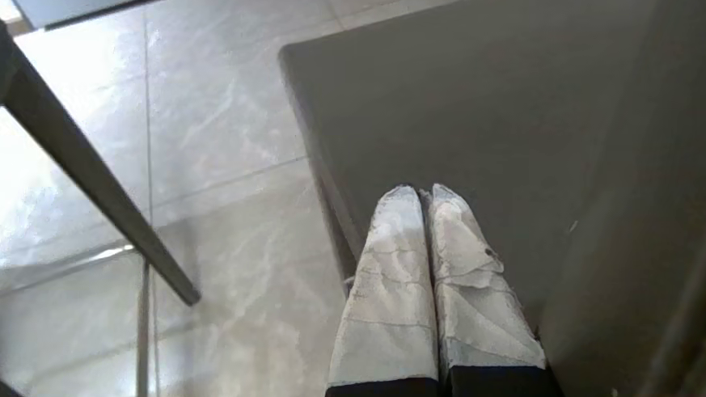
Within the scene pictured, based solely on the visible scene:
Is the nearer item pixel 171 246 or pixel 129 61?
pixel 171 246

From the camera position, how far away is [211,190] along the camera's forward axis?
44.21 inches

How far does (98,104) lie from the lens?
1379mm

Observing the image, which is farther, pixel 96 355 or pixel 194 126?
pixel 194 126

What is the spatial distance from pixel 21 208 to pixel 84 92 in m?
0.389

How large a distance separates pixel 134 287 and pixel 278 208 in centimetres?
30.8

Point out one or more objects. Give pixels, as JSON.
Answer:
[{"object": "seat", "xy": [486, 107]}]

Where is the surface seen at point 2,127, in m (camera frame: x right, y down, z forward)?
(-0.894, -0.180, 1.379)

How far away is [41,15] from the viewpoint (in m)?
1.728

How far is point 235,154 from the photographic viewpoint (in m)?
1.181

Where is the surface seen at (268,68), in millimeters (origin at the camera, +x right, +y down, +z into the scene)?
(-214, -331, 1370)

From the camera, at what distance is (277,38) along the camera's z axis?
4.754 feet

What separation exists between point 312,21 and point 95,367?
101.8 centimetres

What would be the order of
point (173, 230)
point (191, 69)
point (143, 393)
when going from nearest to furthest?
point (143, 393) < point (173, 230) < point (191, 69)

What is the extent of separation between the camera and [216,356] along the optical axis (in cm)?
87.3

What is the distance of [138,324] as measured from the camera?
36.82 inches

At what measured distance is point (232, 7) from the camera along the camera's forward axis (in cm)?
157.9

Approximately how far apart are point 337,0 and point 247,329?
1.005m
